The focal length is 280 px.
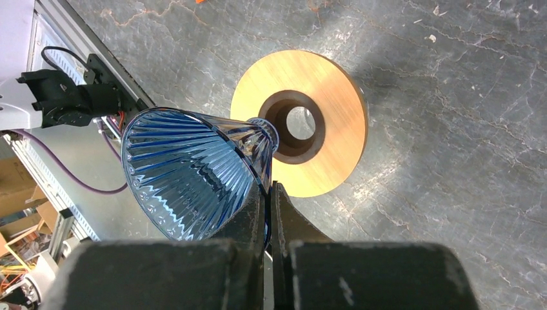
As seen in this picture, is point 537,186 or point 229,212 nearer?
point 229,212

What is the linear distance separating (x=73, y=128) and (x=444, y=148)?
778mm

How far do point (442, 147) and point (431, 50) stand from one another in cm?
10.4

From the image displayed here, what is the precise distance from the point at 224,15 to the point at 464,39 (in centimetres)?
29.6

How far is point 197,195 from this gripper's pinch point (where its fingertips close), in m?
0.057

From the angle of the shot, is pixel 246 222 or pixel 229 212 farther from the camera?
pixel 229 212

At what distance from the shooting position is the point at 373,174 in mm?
350

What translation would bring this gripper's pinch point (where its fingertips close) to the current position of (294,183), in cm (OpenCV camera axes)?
(2.1, 0.6, 8.9)

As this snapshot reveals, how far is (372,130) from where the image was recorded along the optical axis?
0.336 metres

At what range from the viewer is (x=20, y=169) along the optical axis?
2.438 metres

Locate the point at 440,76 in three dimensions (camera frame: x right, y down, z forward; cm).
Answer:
(17.6, -8.3, 28.8)

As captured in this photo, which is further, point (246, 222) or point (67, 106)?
point (67, 106)

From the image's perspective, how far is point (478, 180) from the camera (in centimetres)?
29.6

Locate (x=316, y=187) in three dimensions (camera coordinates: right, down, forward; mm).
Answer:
(36, 26, 229)

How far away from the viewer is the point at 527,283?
300 millimetres

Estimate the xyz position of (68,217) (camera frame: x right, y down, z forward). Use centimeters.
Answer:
(-59.1, 17.9, 79.8)

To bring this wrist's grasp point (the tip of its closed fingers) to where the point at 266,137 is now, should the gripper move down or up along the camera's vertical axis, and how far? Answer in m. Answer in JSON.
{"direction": "up", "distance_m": 0.029}

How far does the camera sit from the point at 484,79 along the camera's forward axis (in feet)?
0.887

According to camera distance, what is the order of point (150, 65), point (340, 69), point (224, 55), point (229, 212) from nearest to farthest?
point (229, 212)
point (340, 69)
point (224, 55)
point (150, 65)

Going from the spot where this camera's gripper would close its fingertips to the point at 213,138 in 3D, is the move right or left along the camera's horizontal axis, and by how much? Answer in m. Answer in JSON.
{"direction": "left", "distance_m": 0.035}

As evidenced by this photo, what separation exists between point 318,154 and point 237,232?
0.147 m

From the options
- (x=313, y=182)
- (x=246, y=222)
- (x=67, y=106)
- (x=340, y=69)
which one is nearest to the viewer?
(x=246, y=222)

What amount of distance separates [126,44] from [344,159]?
19.18 inches

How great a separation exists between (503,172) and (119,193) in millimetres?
705

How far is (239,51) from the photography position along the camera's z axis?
0.396m

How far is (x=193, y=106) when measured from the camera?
1.534 ft

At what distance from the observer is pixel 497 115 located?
0.897 ft
